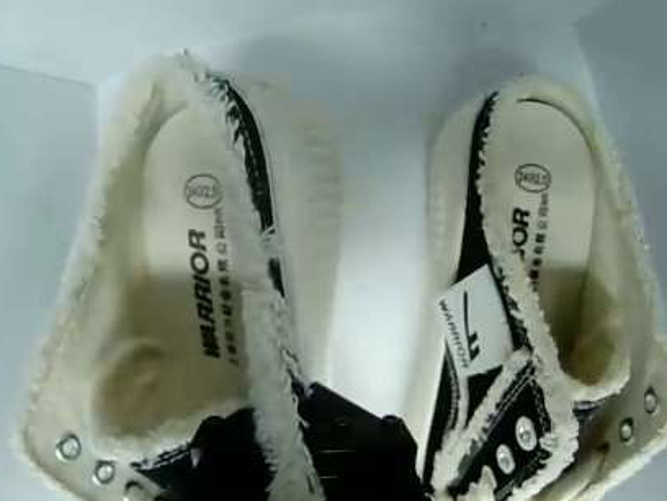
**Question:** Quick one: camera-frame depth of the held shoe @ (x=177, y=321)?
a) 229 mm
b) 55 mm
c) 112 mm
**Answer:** c) 112 mm

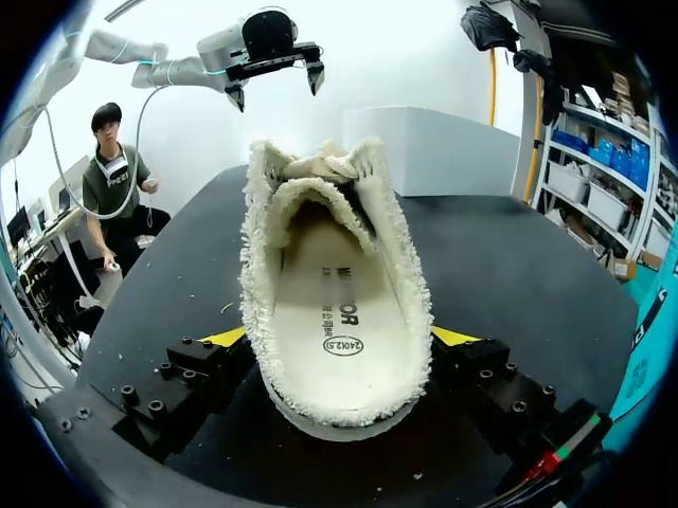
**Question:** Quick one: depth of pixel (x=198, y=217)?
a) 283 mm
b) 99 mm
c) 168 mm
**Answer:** a) 283 mm

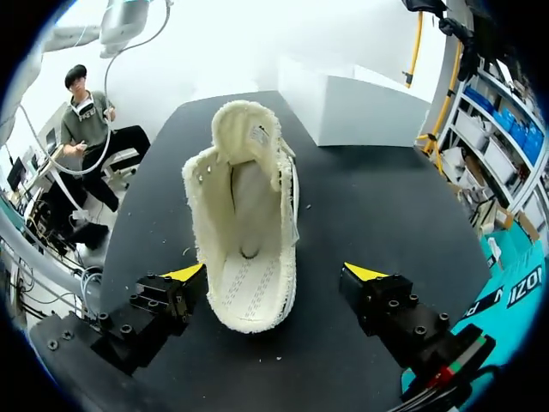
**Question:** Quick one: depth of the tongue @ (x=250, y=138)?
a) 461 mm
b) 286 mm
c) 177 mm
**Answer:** c) 177 mm

